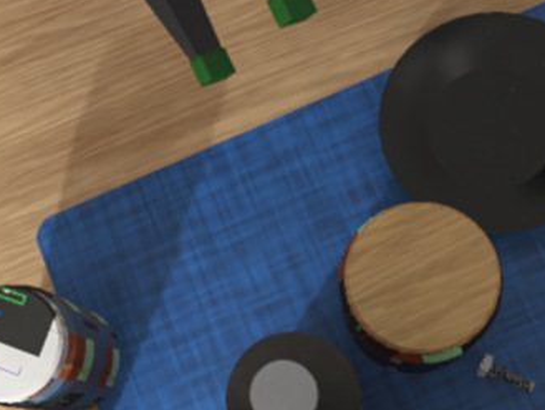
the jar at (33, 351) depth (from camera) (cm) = 54.8
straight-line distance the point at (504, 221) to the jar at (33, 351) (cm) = 30.3
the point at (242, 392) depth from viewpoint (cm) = 50.6
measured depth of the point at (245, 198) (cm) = 69.8
